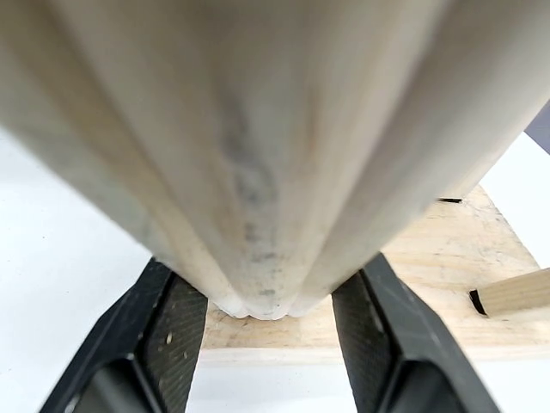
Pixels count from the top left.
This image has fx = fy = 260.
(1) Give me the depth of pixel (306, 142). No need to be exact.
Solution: 12 centimetres
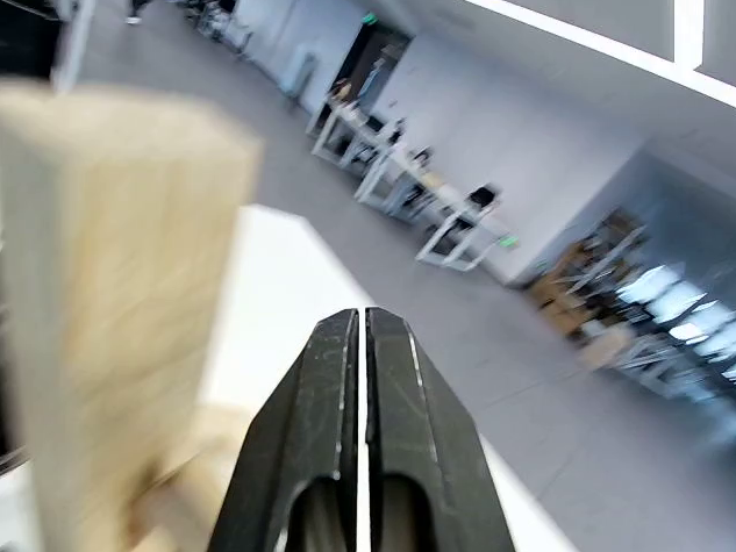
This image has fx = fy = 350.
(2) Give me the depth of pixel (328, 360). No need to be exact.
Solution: 7 centimetres
